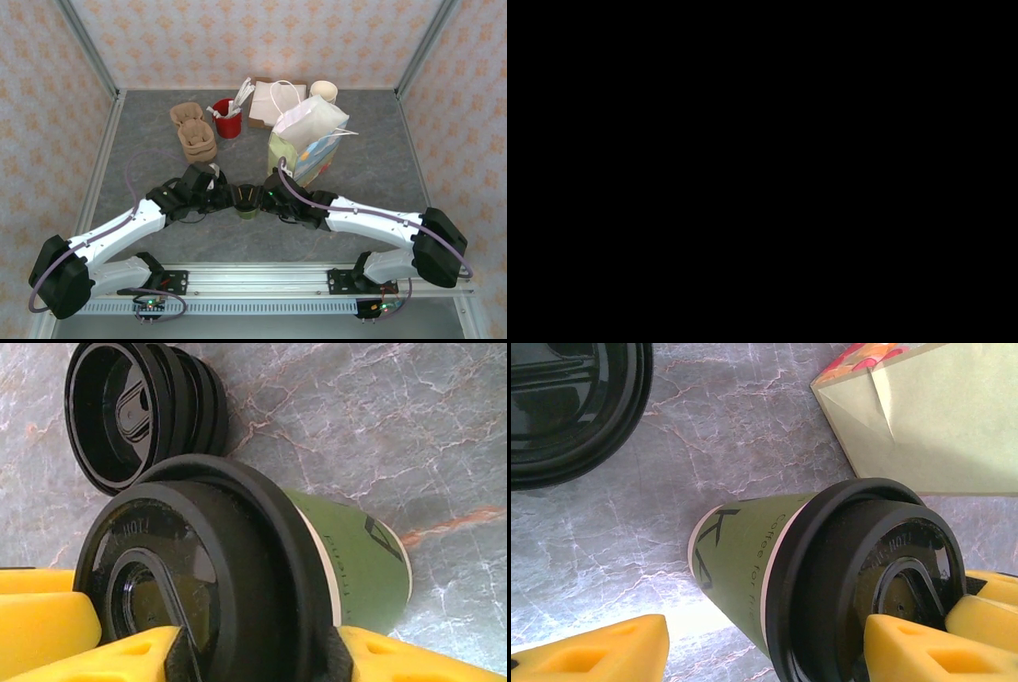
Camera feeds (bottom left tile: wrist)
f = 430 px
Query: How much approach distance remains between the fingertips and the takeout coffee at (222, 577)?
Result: About 0.007 metres
